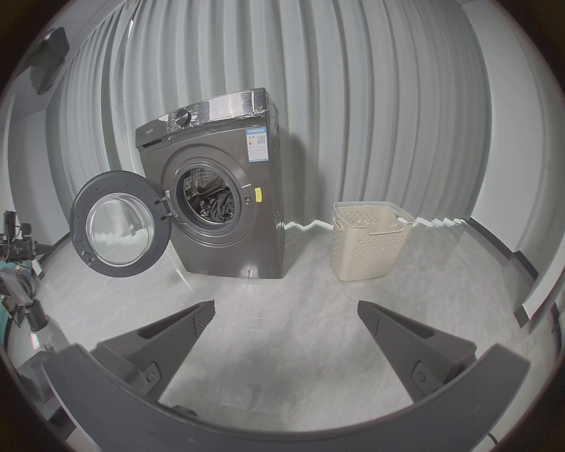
1. For this image, determine the depth of the washing machine at (259, 235). Measure in cm.
65.1
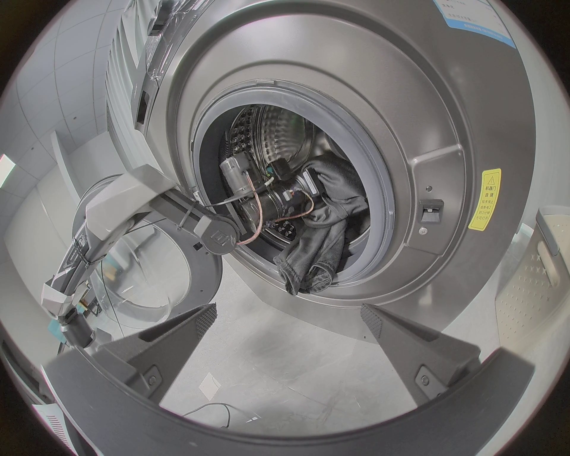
2. For this image, determine the depth of the hanging garment at (317, 249). Measure in cm.
26.7
